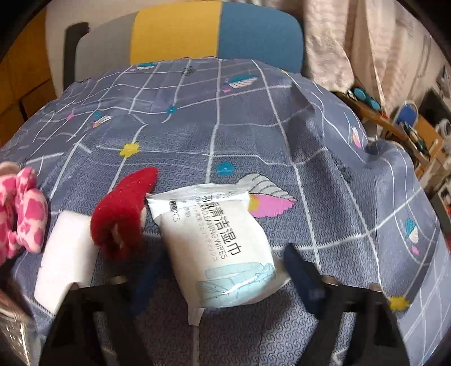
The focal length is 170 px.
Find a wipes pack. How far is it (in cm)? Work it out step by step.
Location: (217, 242)
Edge pixels: (171, 261), (263, 229)
Size in the image = √((263 − 171)² + (261 − 229)²) = 97 px
Real size ≈ 6.7 cm
Distance from the camera = focal length × real size ÷ size in the image = 170 × 6.7 ÷ 97 = 11.7 cm
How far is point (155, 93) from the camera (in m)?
0.359
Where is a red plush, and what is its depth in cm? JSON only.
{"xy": [121, 214], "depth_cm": 9.7}
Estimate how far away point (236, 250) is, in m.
0.105
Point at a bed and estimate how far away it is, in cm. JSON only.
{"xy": [254, 135], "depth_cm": 23.2}
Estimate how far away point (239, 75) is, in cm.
34.3
